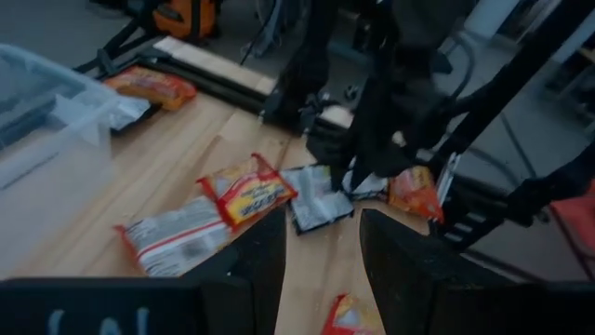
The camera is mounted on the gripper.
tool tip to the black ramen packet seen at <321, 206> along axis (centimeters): 38
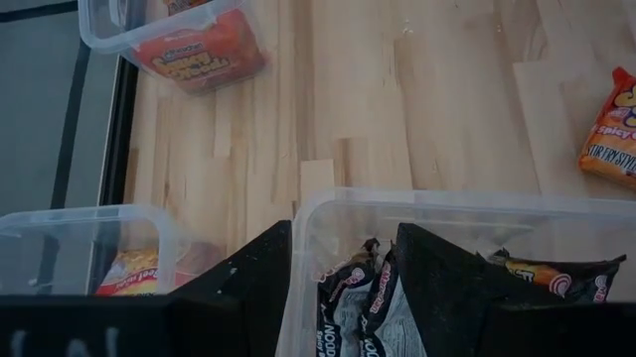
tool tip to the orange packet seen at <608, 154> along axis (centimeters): 22
